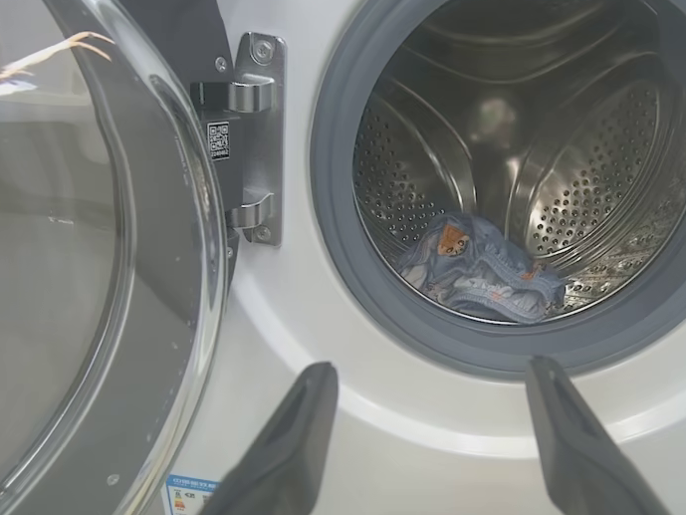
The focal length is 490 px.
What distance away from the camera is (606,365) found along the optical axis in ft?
1.24

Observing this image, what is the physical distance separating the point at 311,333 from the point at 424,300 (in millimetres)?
108

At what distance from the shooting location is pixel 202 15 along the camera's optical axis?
0.27 m

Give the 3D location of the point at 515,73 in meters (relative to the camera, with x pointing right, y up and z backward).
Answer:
(0.219, 0.236, -0.619)

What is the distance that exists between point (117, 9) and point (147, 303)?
131mm

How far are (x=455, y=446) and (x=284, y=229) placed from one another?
24.1 cm

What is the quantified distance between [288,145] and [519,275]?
0.860 ft

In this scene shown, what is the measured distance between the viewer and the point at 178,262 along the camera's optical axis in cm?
22.0

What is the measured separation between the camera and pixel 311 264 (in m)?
0.39

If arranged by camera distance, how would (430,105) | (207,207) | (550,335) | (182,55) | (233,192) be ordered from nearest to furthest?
(207,207) → (182,55) → (233,192) → (550,335) → (430,105)

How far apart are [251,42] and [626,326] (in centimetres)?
34.2

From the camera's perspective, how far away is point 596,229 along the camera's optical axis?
65.5 cm

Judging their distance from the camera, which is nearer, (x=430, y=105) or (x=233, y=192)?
(x=233, y=192)

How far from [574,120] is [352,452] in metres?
0.50

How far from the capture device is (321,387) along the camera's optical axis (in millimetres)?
94

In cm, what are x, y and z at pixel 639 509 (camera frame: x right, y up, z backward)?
(3.9, -3.3, -5.5)

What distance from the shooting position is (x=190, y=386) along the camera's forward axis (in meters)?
0.21

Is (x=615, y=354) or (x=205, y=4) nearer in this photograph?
(x=205, y=4)

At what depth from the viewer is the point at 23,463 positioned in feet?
0.79

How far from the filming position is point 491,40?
612mm

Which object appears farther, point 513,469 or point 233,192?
point 513,469

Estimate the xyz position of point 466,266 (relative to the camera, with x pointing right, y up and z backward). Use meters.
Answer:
(0.128, -0.009, -0.496)

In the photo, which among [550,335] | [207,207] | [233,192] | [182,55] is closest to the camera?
[207,207]
